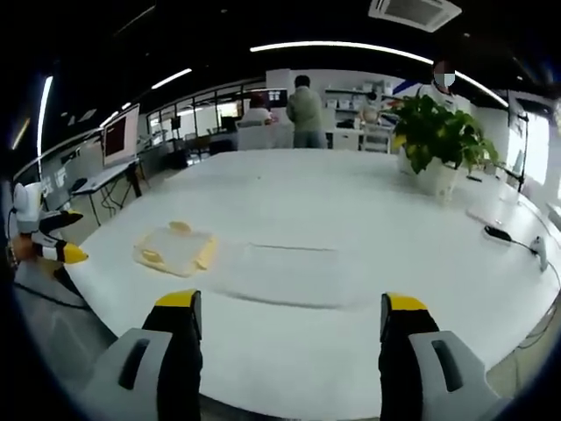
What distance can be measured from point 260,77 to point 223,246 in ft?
18.508

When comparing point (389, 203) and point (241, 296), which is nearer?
point (241, 296)

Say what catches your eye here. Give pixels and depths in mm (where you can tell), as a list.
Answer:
- container (174, 248): 304 mm
- potted plant (436, 145): 397 mm
- clear lid (285, 274)

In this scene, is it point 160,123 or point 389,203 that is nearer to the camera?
point 389,203

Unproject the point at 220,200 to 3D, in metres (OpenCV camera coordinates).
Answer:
(-0.190, -0.037, 0.502)

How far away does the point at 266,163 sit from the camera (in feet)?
2.809

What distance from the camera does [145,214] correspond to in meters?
0.453

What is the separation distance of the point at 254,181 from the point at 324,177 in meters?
0.244

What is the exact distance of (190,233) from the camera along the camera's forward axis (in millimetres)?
342

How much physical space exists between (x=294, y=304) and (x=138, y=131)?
6.827 m

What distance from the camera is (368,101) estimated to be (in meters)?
4.281

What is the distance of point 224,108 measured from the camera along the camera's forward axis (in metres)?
4.681

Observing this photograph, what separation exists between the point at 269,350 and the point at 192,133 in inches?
234.29

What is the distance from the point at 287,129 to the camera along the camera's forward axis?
1.466 meters

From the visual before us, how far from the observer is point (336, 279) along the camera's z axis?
9.52 inches

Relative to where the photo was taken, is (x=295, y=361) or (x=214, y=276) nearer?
(x=295, y=361)

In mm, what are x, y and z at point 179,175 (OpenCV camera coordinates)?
(-549, -190, 814)

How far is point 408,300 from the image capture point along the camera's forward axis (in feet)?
0.278
